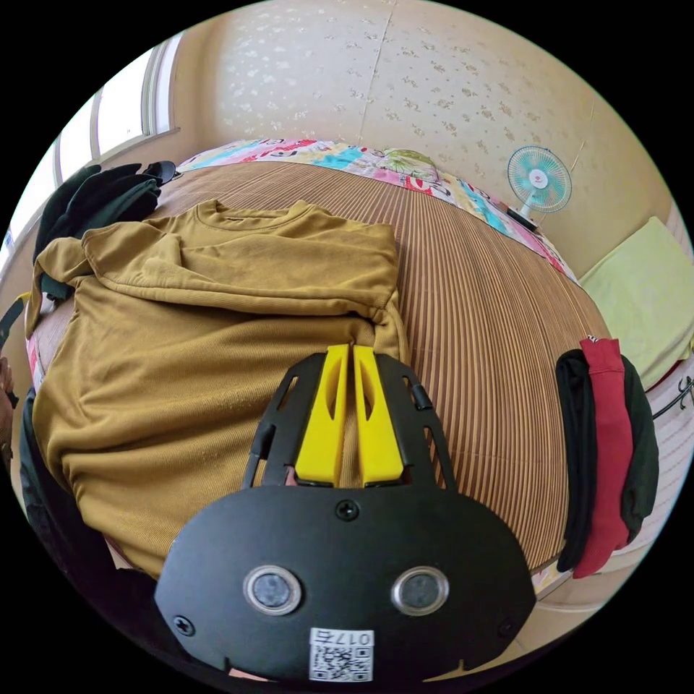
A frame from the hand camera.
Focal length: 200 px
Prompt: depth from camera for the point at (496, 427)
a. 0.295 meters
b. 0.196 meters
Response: b

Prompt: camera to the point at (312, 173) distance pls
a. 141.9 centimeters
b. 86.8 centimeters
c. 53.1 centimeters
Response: c

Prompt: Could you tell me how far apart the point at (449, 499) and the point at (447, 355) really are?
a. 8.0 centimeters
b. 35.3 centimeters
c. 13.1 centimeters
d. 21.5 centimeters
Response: d

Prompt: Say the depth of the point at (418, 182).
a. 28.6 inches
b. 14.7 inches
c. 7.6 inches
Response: a

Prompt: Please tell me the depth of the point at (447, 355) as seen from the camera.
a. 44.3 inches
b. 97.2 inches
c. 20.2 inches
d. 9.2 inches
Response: d

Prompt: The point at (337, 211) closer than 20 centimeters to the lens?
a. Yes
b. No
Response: b

